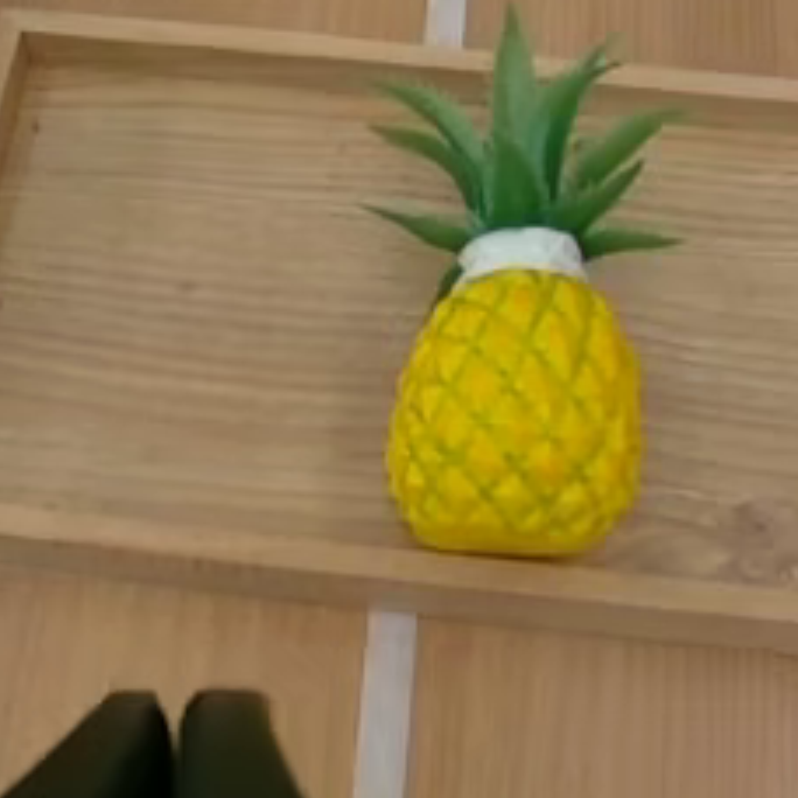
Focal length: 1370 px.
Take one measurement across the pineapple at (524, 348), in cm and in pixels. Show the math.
Actual size: about 13.2 cm
Edge pixels: (515, 15), (530, 554)
Apparent size = sqrt((530 - 515)^2 + (554 - 15)^2) = 539 px
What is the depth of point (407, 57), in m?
0.387
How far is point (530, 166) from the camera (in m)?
0.316
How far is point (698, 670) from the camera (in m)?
0.332
